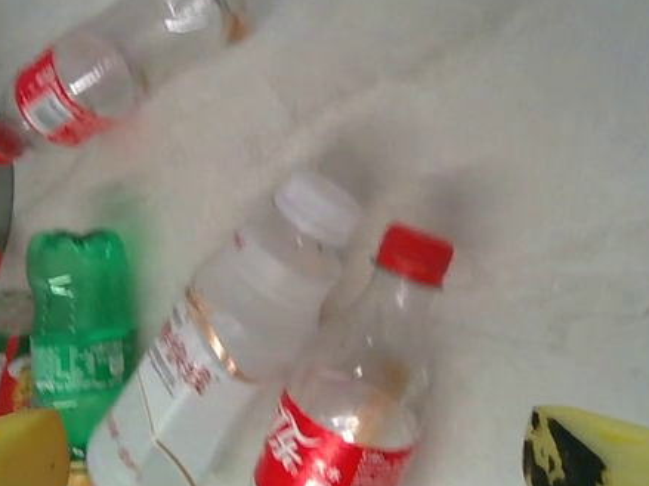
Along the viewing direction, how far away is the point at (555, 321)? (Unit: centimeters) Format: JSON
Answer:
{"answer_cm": 24.7}
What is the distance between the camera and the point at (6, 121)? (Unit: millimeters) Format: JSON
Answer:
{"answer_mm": 417}
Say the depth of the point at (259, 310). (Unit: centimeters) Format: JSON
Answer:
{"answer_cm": 25.6}
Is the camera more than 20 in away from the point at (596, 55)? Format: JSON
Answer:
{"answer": false}
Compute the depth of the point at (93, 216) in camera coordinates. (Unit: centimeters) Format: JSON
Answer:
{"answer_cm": 40.9}
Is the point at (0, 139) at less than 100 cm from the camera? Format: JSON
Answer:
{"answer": true}
